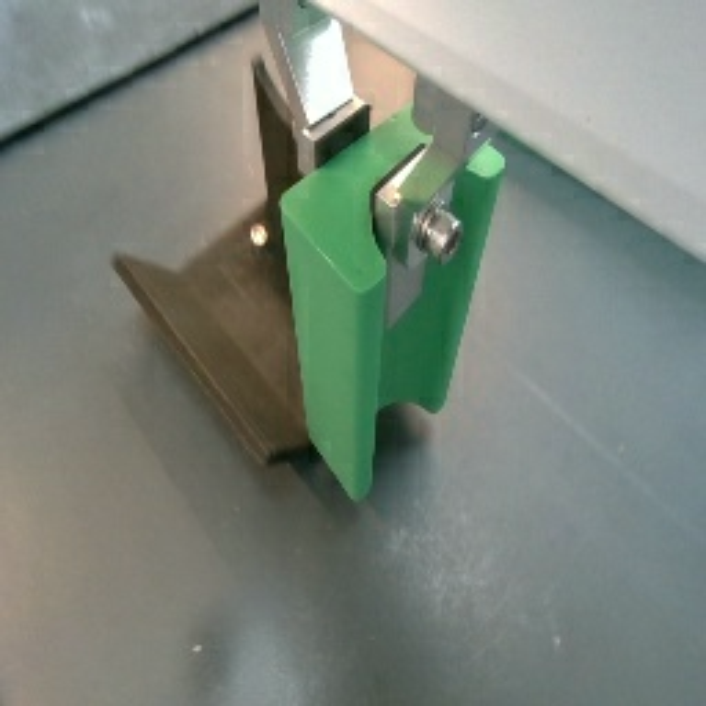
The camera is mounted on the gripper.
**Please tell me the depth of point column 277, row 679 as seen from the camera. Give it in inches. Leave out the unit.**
6.7

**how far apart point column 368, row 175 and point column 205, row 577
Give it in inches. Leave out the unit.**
5.7

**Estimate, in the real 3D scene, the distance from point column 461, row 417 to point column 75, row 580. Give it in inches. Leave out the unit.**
7.4

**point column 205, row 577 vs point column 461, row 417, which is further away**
point column 461, row 417

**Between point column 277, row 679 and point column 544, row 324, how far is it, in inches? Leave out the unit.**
7.8

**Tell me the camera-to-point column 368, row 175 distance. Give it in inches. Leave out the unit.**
5.1

